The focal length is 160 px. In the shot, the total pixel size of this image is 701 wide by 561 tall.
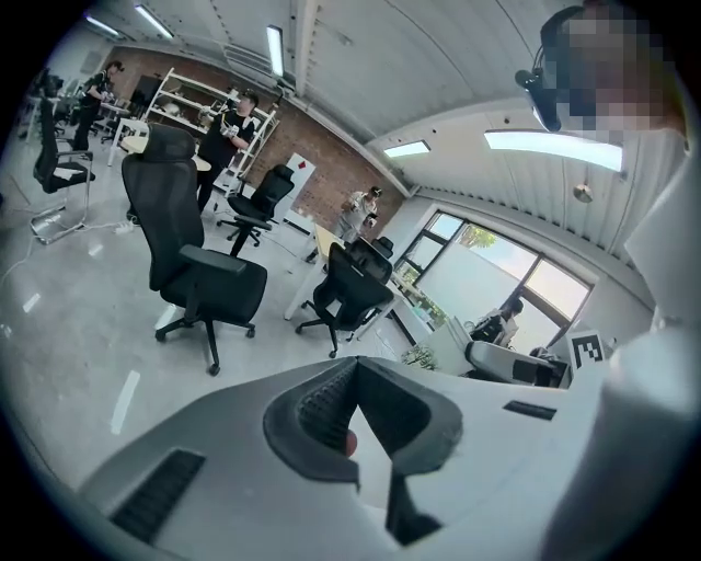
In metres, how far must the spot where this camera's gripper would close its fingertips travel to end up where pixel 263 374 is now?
1.174

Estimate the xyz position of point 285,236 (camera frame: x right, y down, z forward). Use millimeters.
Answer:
(-1403, -855, 3193)

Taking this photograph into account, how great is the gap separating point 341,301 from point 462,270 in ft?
9.240

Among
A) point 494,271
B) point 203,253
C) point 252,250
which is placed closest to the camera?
point 203,253

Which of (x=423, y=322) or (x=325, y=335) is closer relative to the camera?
(x=325, y=335)

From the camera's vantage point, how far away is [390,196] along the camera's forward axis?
176.87 inches

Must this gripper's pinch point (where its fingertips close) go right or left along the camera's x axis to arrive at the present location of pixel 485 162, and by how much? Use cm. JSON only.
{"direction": "right", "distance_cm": 188.1}

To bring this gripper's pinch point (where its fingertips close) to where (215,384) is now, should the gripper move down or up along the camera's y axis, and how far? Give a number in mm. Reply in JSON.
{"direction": "down", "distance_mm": 550}

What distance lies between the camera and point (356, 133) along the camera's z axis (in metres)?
3.239

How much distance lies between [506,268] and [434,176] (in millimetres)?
2466

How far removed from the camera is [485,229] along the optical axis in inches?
106.84

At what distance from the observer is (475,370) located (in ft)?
0.447

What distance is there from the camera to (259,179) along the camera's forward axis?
329.7 centimetres

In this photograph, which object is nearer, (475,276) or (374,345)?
(374,345)

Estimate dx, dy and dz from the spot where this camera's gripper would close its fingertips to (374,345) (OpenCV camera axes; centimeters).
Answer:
(25.7, 83.1, 193.0)

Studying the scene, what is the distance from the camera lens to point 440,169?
2.705 m

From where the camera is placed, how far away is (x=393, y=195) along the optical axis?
450.2 centimetres

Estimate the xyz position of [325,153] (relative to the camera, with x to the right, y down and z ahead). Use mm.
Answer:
(-677, -3022, 3446)

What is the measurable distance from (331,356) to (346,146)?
14.759 ft

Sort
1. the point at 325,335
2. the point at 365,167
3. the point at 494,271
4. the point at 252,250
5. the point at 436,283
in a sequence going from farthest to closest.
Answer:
the point at 365,167, the point at 436,283, the point at 494,271, the point at 252,250, the point at 325,335

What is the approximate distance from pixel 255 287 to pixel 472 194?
386.6 cm

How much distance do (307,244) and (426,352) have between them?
6.841ft

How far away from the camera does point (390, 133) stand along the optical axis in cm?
238.8

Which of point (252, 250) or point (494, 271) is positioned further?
point (494, 271)

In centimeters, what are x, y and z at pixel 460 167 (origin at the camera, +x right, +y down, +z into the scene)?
(183.5, -190.2, 222.7)

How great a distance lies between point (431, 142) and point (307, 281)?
2972 millimetres

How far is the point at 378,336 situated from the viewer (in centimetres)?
228.5
